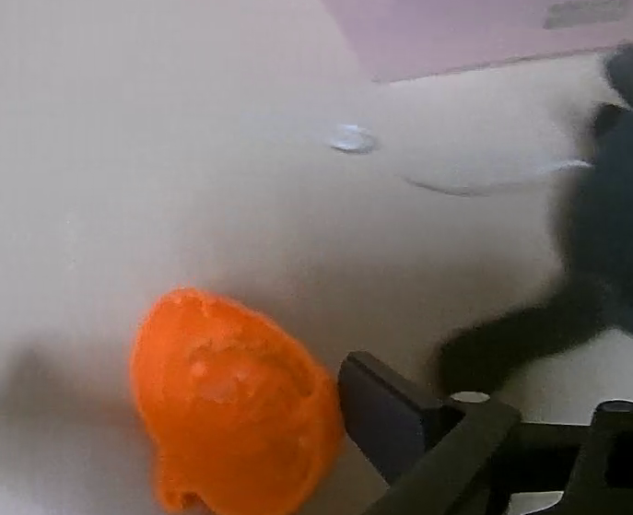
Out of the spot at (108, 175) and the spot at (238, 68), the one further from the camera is the spot at (238, 68).
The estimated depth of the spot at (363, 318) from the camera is 20cm.
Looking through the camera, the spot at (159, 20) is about 25cm away.
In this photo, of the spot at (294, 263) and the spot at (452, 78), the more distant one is the spot at (452, 78).
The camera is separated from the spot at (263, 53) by 25cm.
